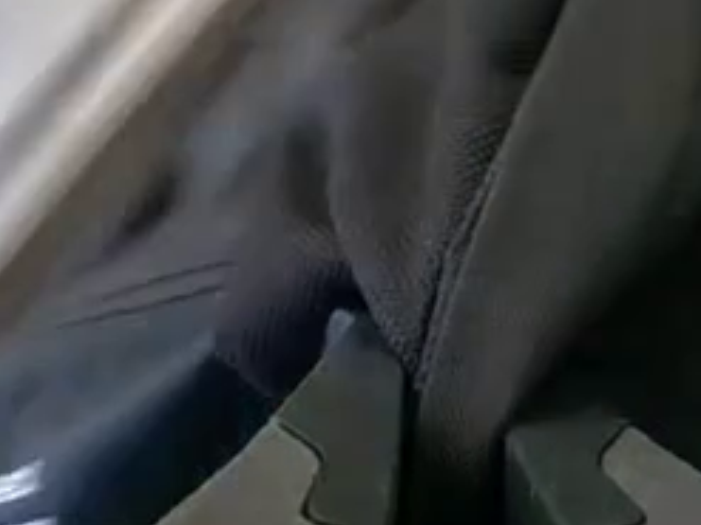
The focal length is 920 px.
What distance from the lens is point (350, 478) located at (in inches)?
2.61

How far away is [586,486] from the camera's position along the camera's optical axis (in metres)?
0.066

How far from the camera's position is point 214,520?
0.200 ft

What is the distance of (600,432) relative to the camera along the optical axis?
0.075 m

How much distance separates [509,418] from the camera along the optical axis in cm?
7.9

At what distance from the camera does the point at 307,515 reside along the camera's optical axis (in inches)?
2.42

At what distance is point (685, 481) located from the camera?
6.8 cm

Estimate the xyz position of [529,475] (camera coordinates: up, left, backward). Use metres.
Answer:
(-0.016, -0.013, -0.069)

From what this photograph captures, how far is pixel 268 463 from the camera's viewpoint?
0.068 m

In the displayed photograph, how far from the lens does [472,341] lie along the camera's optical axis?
9.0cm

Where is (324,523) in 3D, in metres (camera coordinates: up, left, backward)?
(-0.017, 0.002, -0.060)
